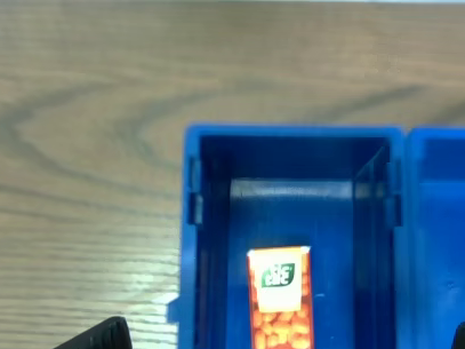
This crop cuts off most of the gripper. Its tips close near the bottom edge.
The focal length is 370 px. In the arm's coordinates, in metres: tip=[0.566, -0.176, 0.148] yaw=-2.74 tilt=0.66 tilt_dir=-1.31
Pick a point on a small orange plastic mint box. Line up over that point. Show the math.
Small orange plastic mint box: at (280, 274)
Where the gripper would land: (275, 307)
Gap right in the picture ~ 0.003 m
Gap up in the picture ~ 0.019 m
Picture right, in the arm's axes = (cos(yaw), sin(yaw)) = (cos(-2.74), sin(-2.74)) = (-0.920, -0.391)
Picture up, in the arm's axes = (-sin(yaw), cos(yaw)) = (0.391, -0.920)
Move = gap right * picture right + gap up * picture up = 0.003 * (-0.920, -0.391) + 0.019 * (0.391, -0.920) = (0.005, -0.019) m
Target = tip + move = (0.566, -0.176) + (0.005, -0.019) = (0.571, -0.195) m
Length of the move = sqrt(0.005**2 + (-0.019)**2) = 0.01965 m
Already lined up (within 0.02 m)? 0.01965 < 0.02, so yes
